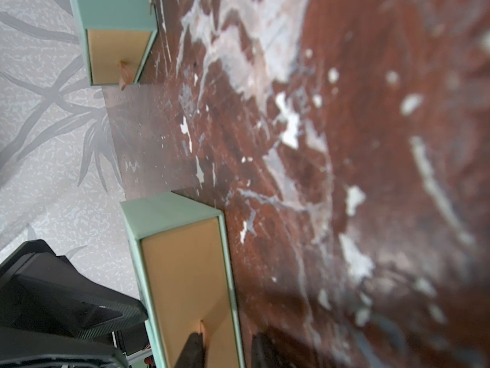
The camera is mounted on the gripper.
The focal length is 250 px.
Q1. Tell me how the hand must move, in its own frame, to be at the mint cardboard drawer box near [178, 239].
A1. 1.9 cm left, 3.3 cm up and 1.7 cm forward

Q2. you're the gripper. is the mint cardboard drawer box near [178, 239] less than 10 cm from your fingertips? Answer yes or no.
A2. yes

